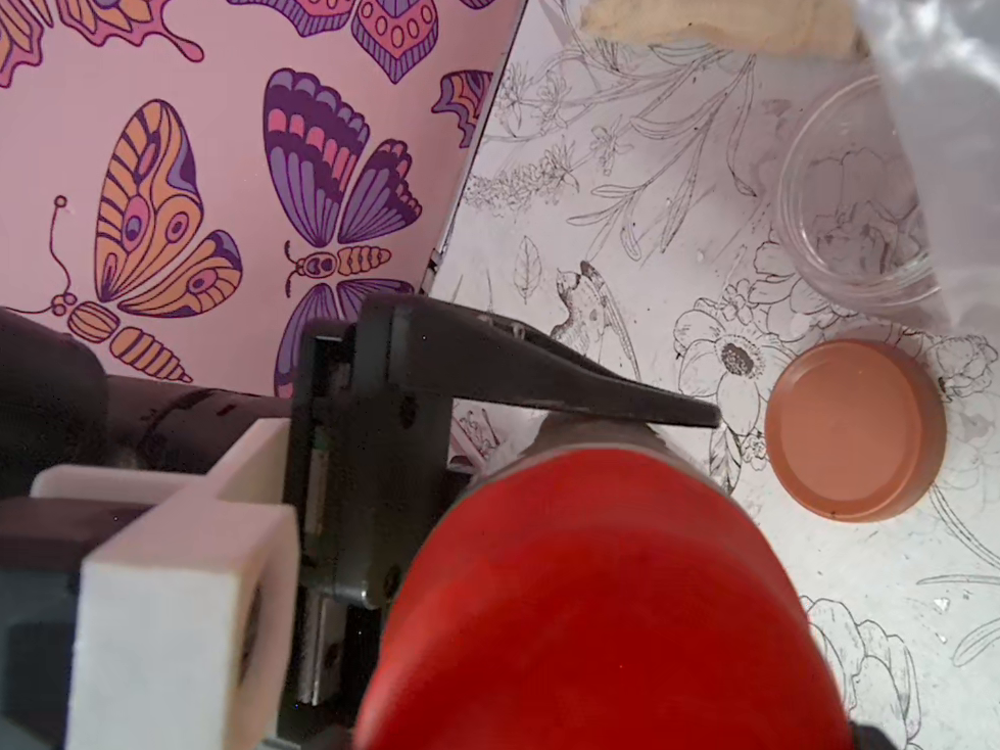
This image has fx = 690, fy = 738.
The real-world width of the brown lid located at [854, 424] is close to 8.3 centimeters.
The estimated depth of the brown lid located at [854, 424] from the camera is 32.5 centimeters.
